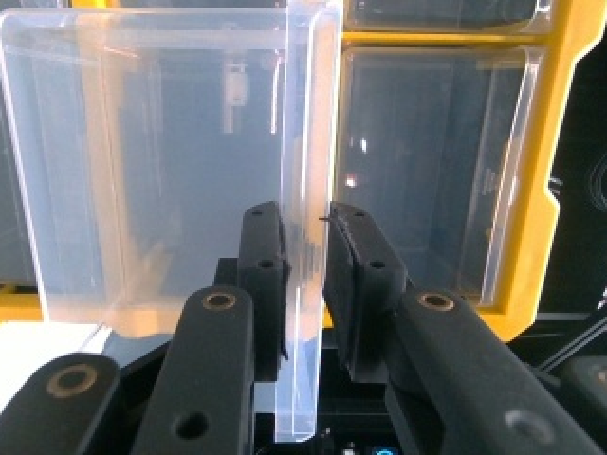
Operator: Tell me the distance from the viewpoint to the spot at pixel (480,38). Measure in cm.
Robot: The camera is 17.6 centimetres from the spot at pixel (480,38).
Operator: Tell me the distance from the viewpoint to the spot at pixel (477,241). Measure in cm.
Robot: The camera is 20.4 centimetres from the spot at pixel (477,241).
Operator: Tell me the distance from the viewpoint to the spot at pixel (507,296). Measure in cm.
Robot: The camera is 19.7 centimetres from the spot at pixel (507,296).
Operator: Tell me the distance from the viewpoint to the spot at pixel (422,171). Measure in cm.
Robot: The camera is 19.7 centimetres from the spot at pixel (422,171).
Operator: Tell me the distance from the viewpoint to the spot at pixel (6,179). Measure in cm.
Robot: The camera is 17.8 centimetres from the spot at pixel (6,179).
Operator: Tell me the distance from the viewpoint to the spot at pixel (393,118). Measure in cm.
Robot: The camera is 18.7 centimetres from the spot at pixel (393,118).
